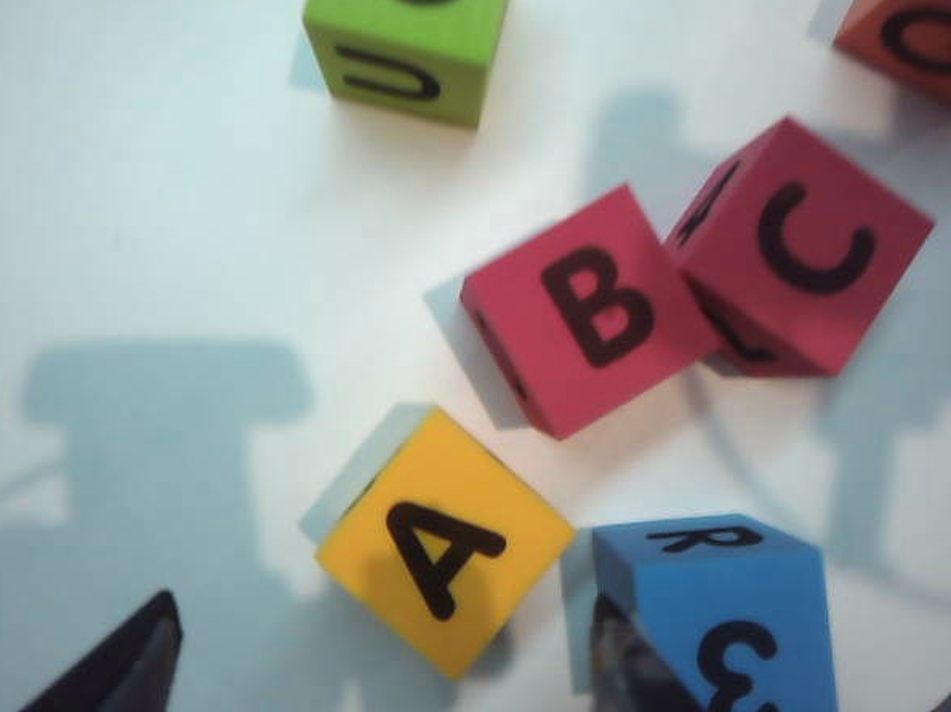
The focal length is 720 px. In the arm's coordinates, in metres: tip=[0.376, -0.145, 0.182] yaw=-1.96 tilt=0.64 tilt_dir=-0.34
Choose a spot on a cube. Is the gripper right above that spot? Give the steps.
Cube: at (401, 16)
Going straight down, the gripper lands at: (426, 526)
Gap right in the picture ≈ -0.010 m
Gap up in the picture ≈ 0.134 m
Picture right, in the arm's axes = (cos(yaw), sin(yaw)) = (cos(-1.96), sin(-1.96)) = (-0.379, -0.925)
Picture up, in the arm's axes = (-sin(yaw), cos(yaw)) = (0.925, -0.379)
Move = gap right · picture right + gap up · picture up = -0.010 · (-0.379, -0.925) + 0.134 · (0.925, -0.379) = (0.128, -0.042) m
Goal = tip + move = (0.376, -0.145) + (0.128, -0.042) = (0.504, -0.187) m
Distance to move = √(0.128² + (-0.042)²) = 0.135 m
Lined up (within 0.02 m)? 0.135 ≥ 0.02, so no
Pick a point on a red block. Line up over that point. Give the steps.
Red block: at (586, 316)
Going straight down, the gripper lands at: (426, 526)
Gap right in the picture ≈ 0.041 m
Gap up in the picture ≈ 0.055 m
Picture right, in the arm's axes = (cos(yaw), sin(yaw)) = (cos(-1.96), sin(-1.96)) = (-0.379, -0.925)
Picture up, in the arm's axes = (-sin(yaw), cos(yaw)) = (0.925, -0.379)
Move = gap right · picture right + gap up · picture up = 0.041 · (-0.379, -0.925) + 0.055 · (0.925, -0.379) = (0.035, -0.059) m
Goal = tip + move = (0.376, -0.145) + (0.035, -0.059) = (0.411, -0.204) m
Distance to move = √(0.035² + (-0.059)²) = 0.069 m
Lined up before moving (within 0.02 m)? 0.069 ≥ 0.02, so no
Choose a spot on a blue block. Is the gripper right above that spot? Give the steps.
Blue block: at (721, 591)
Going straight down, the gripper lands at: (426, 526)
Gap right in the picture ≈ 0.076 m
Gap up in the picture ≈ -0.015 m
Picture right, in the arm's axes = (cos(yaw), sin(yaw)) = (cos(-1.96), sin(-1.96)) = (-0.379, -0.925)
Picture up, in the arm's axes = (-sin(yaw), cos(yaw)) = (0.925, -0.379)
Move = gap right · picture right + gap up · picture up = 0.076 · (-0.379, -0.925) + (-0.015) · (0.925, -0.379) = (-0.043, -0.065) m
Goal = tip + move = (0.376, -0.145) + (-0.043, -0.065) = (0.333, -0.210) m
Distance to move = √((-0.043)² + (-0.065)²) = 0.078 m
Lined up (within 0.02 m)? 0.078 ≥ 0.02, so no
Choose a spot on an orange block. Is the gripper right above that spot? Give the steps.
Orange block: at (895, 24)
Going straight down, the gripper lands at: (426, 526)
Gap right in the picture ≈ 0.140 m
Gap up in the picture ≈ 0.152 m
Picture right, in the arm's axes = (cos(yaw), sin(yaw)) = (cos(-1.96), sin(-1.96)) = (-0.379, -0.925)
Picture up, in the arm's axes = (-sin(yaw), cos(yaw)) = (0.925, -0.379)
Move = gap right · picture right + gap up · picture up = 0.140 · (-0.379, -0.925) + 0.152 · (0.925, -0.379) = (0.088, -0.187) m
Goal = tip + move = (0.376, -0.145) + (0.088, -0.187) = (0.464, -0.332) m
Distance to move = √(0.088² + (-0.187)²) = 0.207 m
Lined up (within 0.02 m)? 0.207 ≥ 0.02, so no
